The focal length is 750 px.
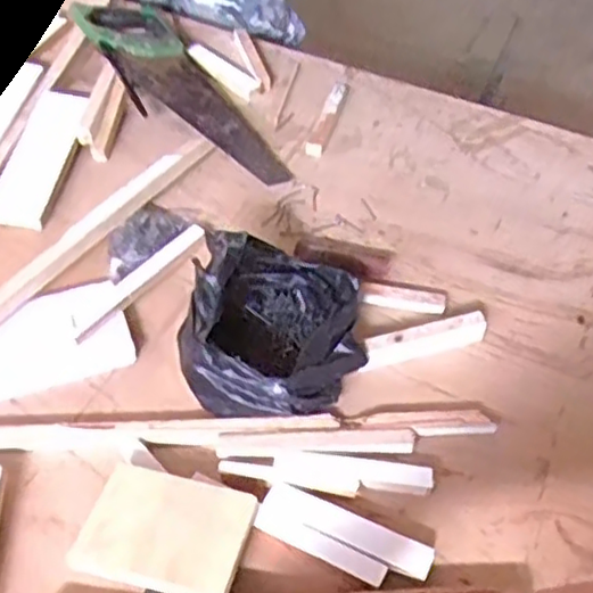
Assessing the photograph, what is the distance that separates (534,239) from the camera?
2.866 ft

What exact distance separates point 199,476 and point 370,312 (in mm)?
255

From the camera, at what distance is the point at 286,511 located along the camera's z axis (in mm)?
630

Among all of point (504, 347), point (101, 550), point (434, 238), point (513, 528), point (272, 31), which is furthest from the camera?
point (272, 31)

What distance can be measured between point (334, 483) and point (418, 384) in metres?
0.138

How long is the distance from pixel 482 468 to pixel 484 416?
0.171 ft

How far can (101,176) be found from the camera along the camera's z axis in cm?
91.8

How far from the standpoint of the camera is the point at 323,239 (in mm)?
846

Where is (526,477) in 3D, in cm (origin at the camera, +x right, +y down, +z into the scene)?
(20.8, 16.4, 66.6)

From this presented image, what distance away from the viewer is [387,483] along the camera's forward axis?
2.138ft

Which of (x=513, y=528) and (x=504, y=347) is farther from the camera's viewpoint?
(x=504, y=347)

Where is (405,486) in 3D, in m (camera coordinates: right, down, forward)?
(0.096, 0.167, 0.650)

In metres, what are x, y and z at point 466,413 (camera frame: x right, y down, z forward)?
(0.160, 0.111, 0.699)

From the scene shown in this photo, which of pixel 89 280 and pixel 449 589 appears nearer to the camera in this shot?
pixel 449 589

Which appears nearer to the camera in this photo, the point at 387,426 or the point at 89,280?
the point at 387,426

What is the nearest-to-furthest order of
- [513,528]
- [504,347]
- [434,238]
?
1. [513,528]
2. [504,347]
3. [434,238]

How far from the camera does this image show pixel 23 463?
670mm

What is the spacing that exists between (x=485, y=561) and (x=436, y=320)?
24.4 centimetres

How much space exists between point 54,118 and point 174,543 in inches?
22.92

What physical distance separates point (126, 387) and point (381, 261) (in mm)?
302

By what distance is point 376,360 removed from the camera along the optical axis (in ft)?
2.390

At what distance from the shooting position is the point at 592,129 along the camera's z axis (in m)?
1.938

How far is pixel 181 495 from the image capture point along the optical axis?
0.603 metres
